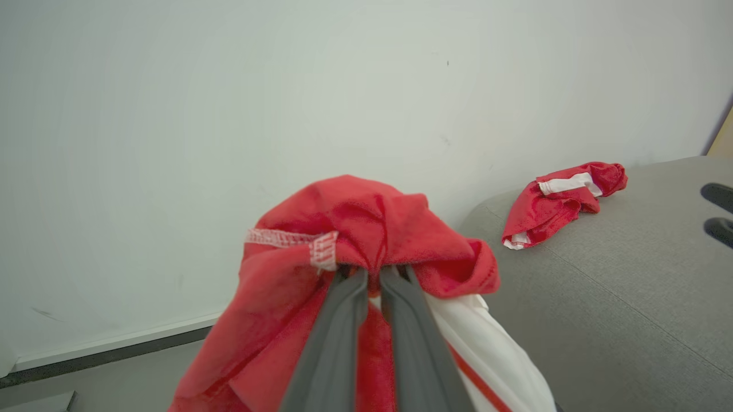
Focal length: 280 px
In camera coordinates, the spot at pixel (445, 41) has a depth of 564 mm.
The estimated distance from the spot at pixel (405, 103) to the spot at pixel (234, 181) is 388 mm.
In camera coordinates, the spot at pixel (566, 267) has a depth of 453 mm.
